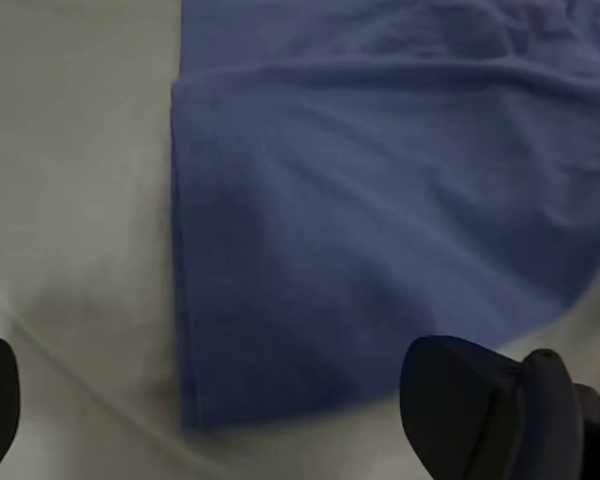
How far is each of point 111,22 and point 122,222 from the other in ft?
0.508

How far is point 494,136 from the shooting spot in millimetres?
190

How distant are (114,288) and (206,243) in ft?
0.133

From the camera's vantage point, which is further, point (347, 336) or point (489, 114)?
point (489, 114)

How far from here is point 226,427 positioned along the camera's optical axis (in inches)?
4.79

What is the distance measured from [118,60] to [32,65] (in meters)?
0.062

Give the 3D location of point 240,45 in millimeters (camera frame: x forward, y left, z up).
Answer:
(196, 31, 113)

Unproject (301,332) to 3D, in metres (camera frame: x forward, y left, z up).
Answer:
(0.137, -0.001, -0.034)

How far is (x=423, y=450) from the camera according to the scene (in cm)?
8.4

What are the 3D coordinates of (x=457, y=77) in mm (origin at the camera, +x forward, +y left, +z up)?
(202, -99, 91)

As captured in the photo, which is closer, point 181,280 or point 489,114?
point 181,280

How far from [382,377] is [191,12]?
0.771 feet

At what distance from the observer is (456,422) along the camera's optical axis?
0.254 feet

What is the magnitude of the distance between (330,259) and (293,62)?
111 millimetres

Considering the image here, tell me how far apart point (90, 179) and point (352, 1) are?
0.212 meters

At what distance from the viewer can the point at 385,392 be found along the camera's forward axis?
0.438 feet

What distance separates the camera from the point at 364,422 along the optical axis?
0.427 feet

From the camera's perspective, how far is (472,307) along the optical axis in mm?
151

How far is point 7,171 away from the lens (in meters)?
0.143

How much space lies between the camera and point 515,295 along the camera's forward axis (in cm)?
15.7
